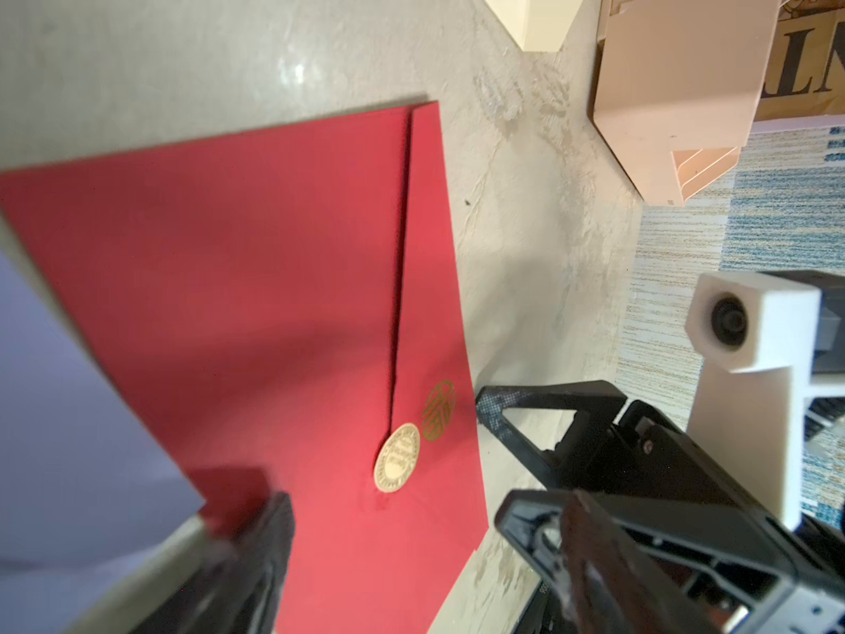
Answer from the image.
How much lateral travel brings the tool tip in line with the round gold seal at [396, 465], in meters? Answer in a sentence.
The horizontal offset in the image from the tool tip to the round gold seal at [396, 465] is 0.014 m to the left.
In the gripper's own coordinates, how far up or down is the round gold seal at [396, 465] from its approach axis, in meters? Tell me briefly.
Go 0.026 m down.
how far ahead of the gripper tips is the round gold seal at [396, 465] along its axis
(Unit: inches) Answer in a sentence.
In the pointing direction, the distance still to close between the jaws and the round gold seal at [396, 465] is 1.4 in.
